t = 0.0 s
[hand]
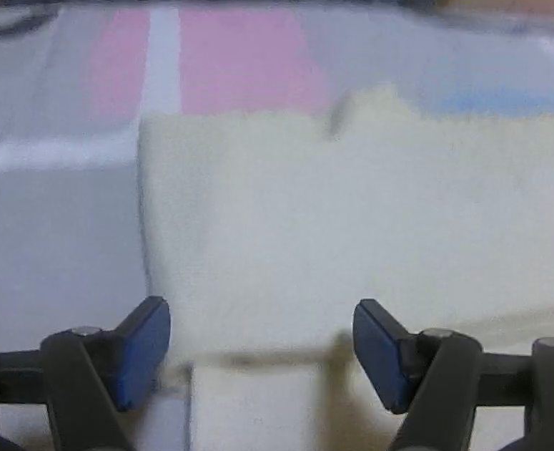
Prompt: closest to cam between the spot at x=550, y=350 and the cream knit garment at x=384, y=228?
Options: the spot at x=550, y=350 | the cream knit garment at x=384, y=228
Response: the spot at x=550, y=350

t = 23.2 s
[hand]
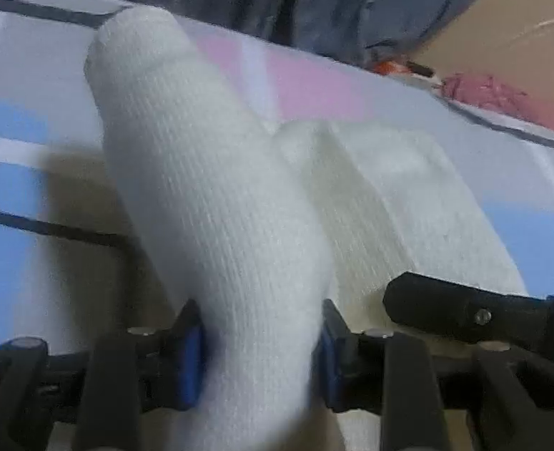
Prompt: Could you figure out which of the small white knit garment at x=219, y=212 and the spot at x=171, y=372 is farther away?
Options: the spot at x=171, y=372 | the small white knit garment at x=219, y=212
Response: the small white knit garment at x=219, y=212

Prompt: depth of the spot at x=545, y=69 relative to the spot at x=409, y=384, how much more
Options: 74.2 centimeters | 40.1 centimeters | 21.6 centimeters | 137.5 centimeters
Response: 137.5 centimeters

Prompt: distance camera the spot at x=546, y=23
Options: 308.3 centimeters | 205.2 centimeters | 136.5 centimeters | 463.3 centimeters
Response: 136.5 centimeters

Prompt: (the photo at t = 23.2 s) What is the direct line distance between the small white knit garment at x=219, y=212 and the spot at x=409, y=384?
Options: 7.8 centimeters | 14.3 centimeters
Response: 7.8 centimeters

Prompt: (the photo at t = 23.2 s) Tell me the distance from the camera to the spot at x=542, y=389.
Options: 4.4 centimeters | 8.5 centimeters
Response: 8.5 centimeters

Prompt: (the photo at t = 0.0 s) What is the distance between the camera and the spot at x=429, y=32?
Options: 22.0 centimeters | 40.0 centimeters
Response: 40.0 centimeters

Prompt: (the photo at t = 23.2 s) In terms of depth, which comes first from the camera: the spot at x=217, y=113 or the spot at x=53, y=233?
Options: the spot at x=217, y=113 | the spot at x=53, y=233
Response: the spot at x=217, y=113

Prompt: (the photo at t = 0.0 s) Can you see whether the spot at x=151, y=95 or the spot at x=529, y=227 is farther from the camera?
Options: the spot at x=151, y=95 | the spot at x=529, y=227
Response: the spot at x=151, y=95

